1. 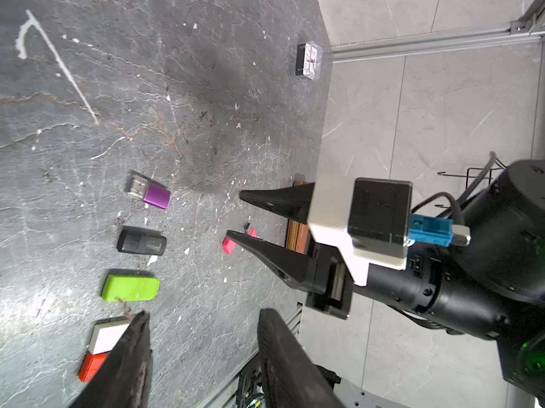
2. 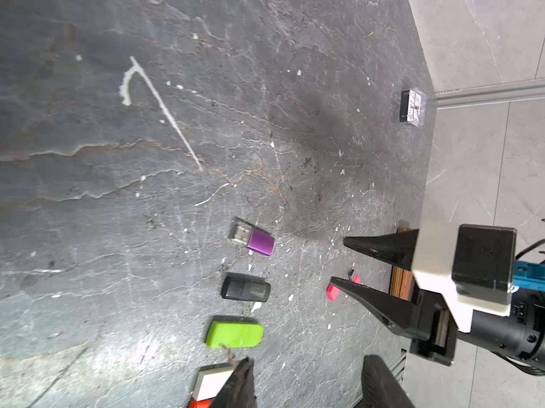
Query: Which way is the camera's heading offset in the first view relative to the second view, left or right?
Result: right
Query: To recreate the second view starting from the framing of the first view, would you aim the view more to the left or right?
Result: left
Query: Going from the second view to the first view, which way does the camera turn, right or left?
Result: right
